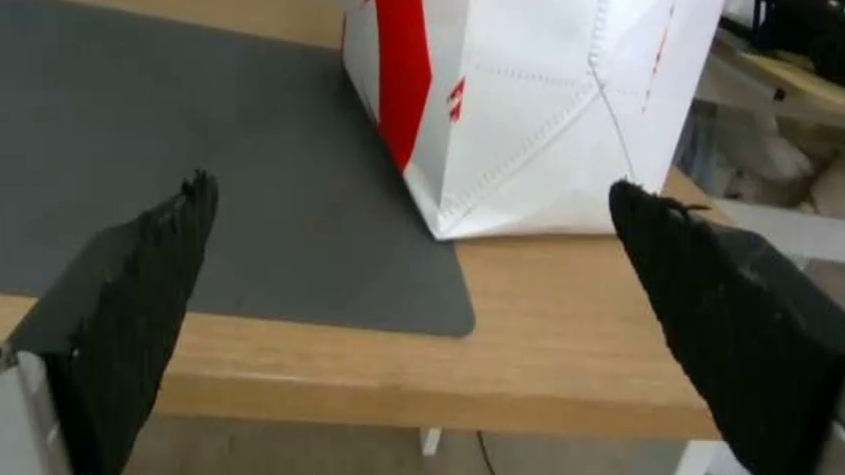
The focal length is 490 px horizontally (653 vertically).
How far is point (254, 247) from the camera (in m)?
0.348
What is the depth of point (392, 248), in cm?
37.3
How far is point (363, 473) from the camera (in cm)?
126.7
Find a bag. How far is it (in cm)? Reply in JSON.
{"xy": [537, 54], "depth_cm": 33.1}
